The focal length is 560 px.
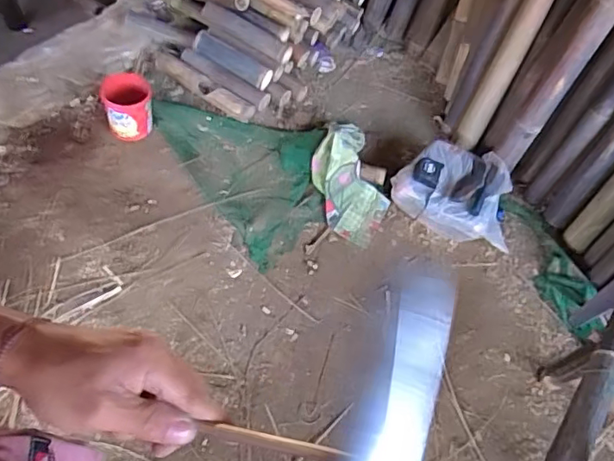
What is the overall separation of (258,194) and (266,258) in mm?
202

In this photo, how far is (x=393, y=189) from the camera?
5.487 feet

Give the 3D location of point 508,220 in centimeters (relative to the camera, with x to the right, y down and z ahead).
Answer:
(64.0, -3.2, 177.6)

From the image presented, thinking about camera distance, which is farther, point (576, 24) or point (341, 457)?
point (576, 24)

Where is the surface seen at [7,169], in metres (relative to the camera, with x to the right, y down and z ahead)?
(-0.846, -0.172, 1.577)

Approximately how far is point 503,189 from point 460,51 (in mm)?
509

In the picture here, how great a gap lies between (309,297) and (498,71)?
0.935 m

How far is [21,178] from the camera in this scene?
1575 mm

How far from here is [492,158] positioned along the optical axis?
1.743m

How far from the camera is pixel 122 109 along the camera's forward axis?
160.0 cm

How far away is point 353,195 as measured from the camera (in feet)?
5.497

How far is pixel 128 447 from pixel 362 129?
3.878ft

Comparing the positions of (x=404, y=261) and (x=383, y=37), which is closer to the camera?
(x=404, y=261)

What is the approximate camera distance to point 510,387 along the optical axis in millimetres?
1487

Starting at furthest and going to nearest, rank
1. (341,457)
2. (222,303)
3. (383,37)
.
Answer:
(383,37) → (222,303) → (341,457)

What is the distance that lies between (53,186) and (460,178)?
3.906 feet

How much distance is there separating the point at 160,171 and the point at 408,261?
0.781m

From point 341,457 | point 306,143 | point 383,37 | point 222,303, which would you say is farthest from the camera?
point 383,37

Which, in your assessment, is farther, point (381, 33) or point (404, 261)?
point (381, 33)

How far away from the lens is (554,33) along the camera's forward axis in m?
1.606

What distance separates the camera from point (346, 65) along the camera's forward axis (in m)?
2.035

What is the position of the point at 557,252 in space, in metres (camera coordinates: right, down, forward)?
(0.763, 0.067, 1.703)

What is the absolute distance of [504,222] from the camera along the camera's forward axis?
1763mm
